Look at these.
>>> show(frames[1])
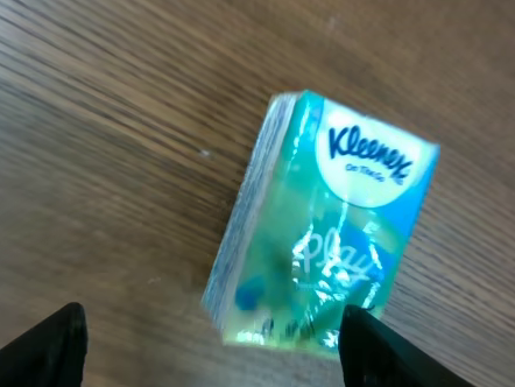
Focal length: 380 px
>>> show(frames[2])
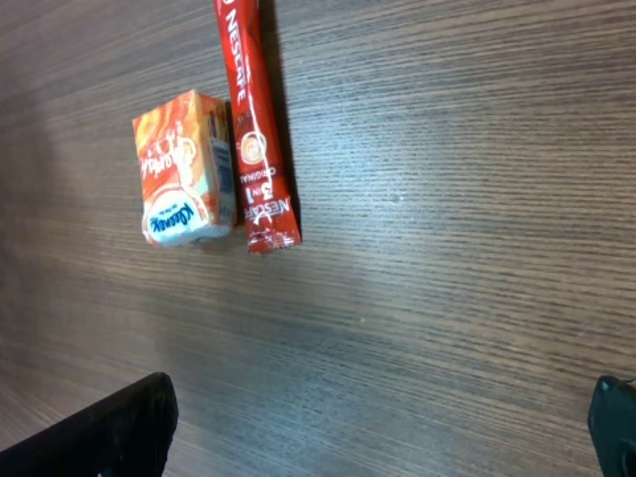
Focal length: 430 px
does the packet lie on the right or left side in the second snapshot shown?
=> left
